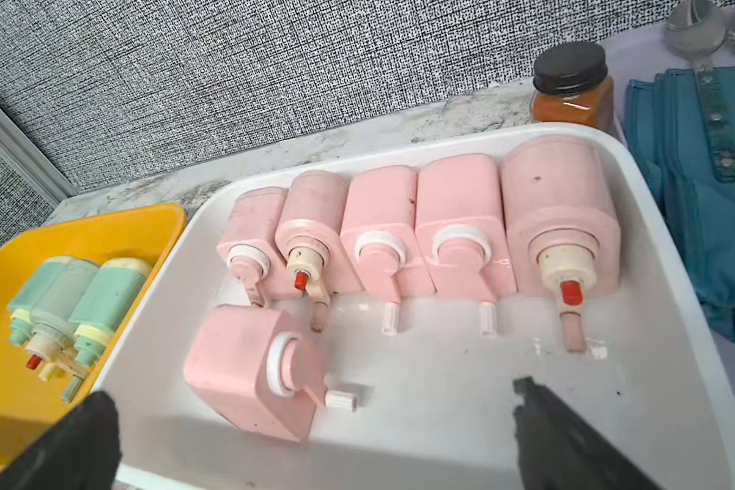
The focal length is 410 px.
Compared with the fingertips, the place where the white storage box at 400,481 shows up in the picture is lower.
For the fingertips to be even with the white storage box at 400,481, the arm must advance 3.2 inches.
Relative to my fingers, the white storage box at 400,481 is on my right.
